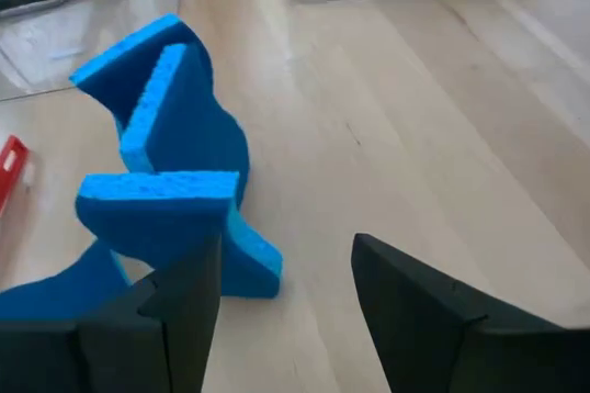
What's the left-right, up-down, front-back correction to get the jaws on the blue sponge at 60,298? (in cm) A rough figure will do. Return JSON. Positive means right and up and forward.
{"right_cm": -14, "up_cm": -9, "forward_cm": 9}
